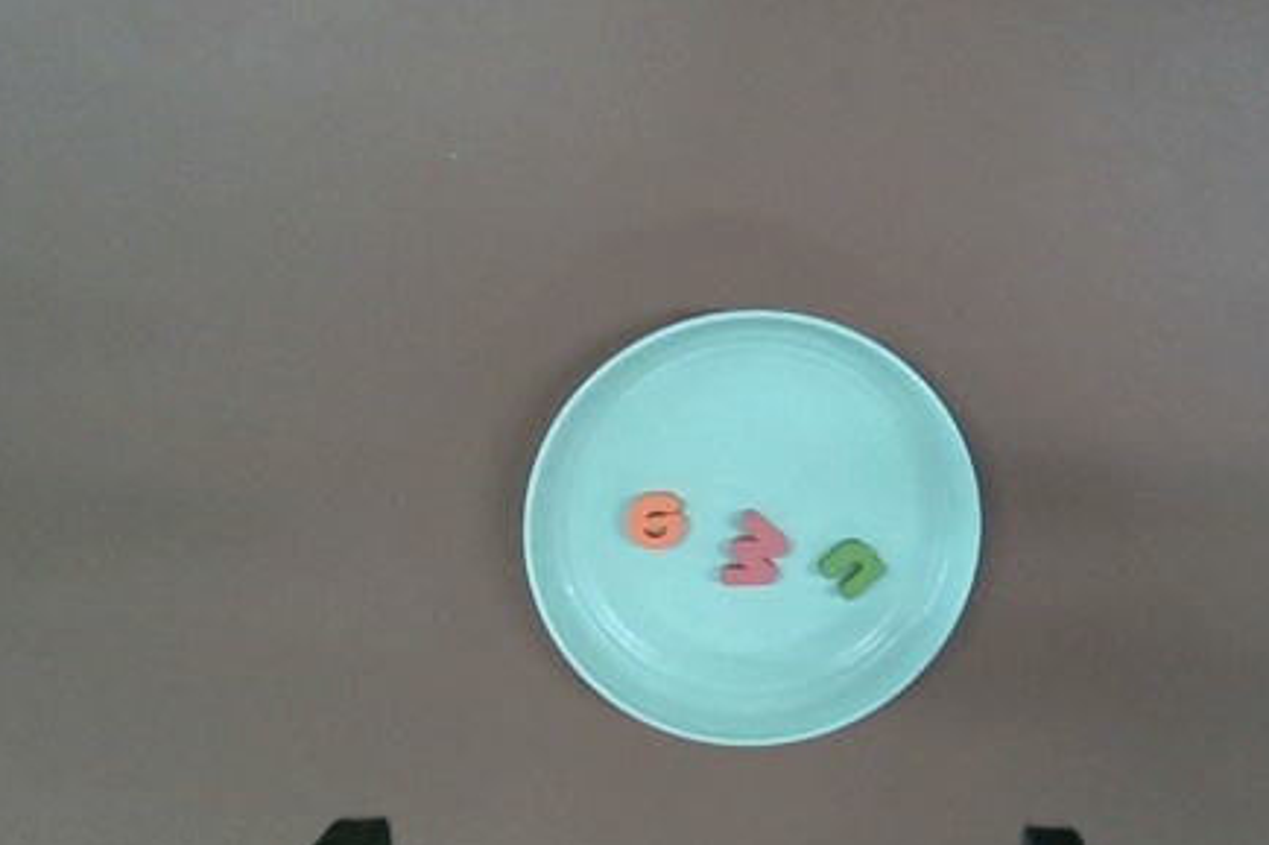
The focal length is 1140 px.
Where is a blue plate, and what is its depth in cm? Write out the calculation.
Location: (773, 413)
Opposite edges: (524, 527), (980, 527)
Size in the image = 980 − 524 = 456 px
Physical size ≈ 19.9 cm
Distance from the camera = focal length × physical size ÷ size in the image = 1140 × 19.9 ÷ 456 = 49.8 cm
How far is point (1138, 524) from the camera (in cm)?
52.9
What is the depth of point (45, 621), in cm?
50.6
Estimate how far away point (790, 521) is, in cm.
51.4
